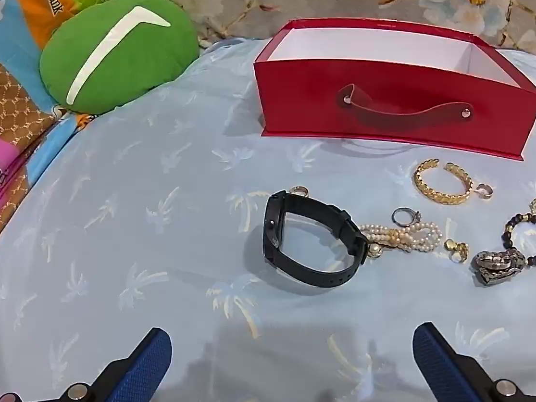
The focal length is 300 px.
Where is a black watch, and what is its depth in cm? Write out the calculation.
Location: (282, 203)
Edges: (263, 220), (363, 262)
Span in pixels = sqrt((363 - 263)^2 + (262 - 220)^2) = 108 px
True span ≈ 7.3 cm
Distance from the camera = focal length * true span / span in pixels = 300 * 7.3 / 108 = 20.3 cm
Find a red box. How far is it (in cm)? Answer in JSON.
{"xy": [333, 77], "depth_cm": 25.9}
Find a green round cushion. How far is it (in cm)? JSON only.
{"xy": [130, 44], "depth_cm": 44.3}
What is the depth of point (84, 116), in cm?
45.9
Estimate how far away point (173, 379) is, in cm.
17.6
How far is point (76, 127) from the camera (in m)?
0.448
